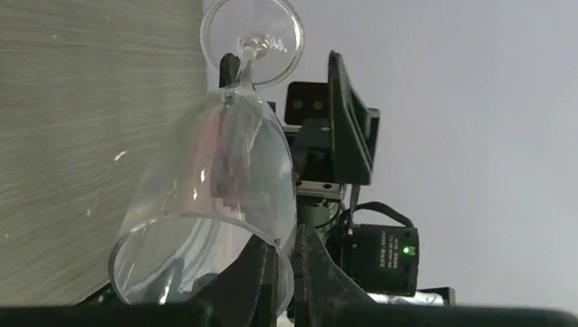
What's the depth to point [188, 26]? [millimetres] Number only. 747
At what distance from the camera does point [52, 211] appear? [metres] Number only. 0.455
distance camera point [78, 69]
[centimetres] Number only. 49.1
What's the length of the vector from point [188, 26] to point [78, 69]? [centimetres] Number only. 29.3
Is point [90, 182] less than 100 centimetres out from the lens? Yes.
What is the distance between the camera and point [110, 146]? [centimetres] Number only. 54.8
